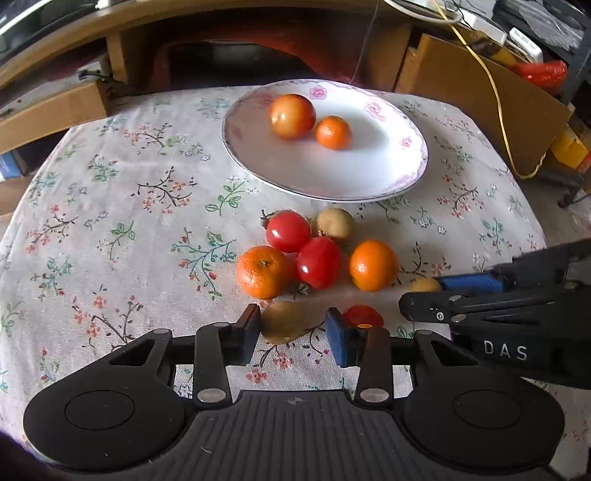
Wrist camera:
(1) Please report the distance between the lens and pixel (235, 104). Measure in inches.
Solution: About 9.1 in.
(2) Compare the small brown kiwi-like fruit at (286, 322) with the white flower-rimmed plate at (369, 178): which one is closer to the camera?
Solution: The small brown kiwi-like fruit.
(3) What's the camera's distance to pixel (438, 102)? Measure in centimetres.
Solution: About 33.2 cm.
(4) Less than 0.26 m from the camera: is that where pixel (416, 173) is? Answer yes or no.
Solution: Yes.
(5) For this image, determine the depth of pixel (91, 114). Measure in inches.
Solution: About 10.0 in.
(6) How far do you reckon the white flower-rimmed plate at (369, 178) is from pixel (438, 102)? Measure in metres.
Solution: About 0.243 m.
